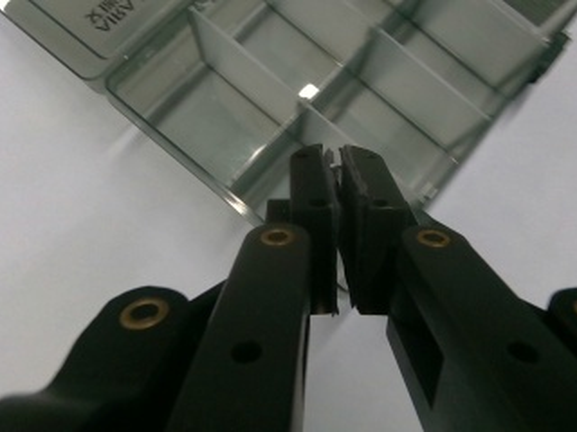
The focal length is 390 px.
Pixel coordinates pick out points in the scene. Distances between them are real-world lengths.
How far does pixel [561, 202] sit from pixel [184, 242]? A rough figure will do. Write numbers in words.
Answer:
Eight inches.
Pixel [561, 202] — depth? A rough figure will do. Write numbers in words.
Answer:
Eight inches.
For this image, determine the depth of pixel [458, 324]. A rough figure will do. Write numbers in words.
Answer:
Two inches.
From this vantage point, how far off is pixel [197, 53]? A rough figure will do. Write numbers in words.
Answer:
Eight inches.
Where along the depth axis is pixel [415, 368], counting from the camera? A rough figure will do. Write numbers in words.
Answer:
Three inches.
